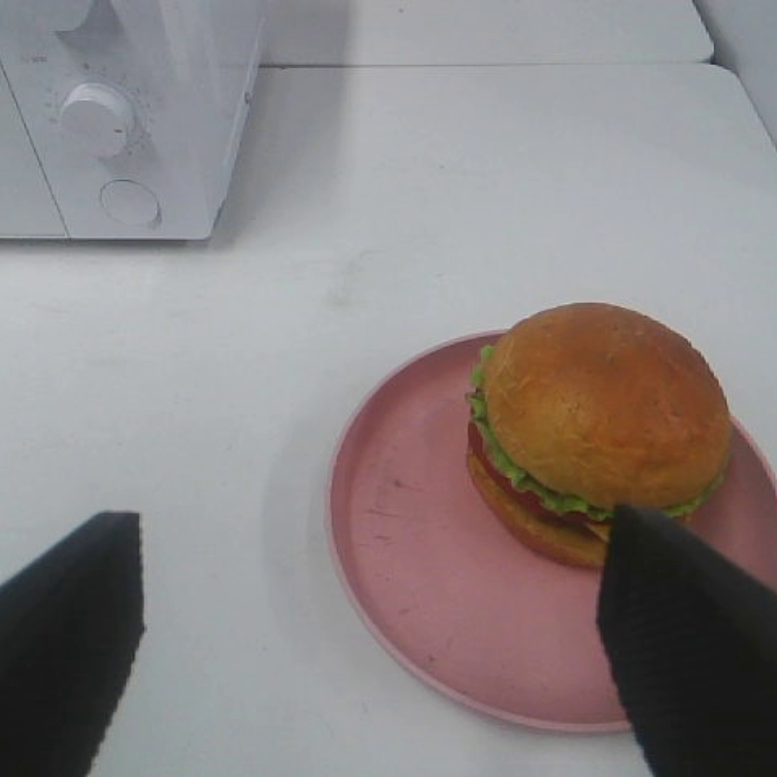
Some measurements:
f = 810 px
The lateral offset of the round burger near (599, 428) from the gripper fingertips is 95 millimetres right.
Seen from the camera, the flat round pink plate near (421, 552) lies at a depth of 389 millimetres.
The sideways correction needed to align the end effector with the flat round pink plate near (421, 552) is 28 millimetres right.
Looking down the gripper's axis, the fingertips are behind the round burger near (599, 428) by 191 millimetres.
